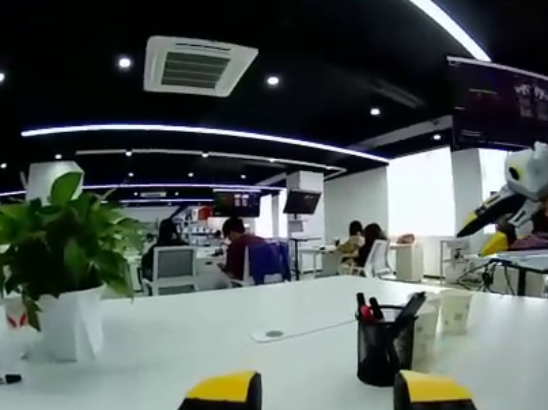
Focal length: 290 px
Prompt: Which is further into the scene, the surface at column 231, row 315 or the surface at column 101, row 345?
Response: the surface at column 231, row 315

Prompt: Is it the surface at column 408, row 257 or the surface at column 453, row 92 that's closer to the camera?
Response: the surface at column 453, row 92

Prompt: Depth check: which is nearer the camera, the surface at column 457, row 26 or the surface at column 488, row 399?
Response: the surface at column 488, row 399

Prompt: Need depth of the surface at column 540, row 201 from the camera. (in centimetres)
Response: 28.8 centimeters

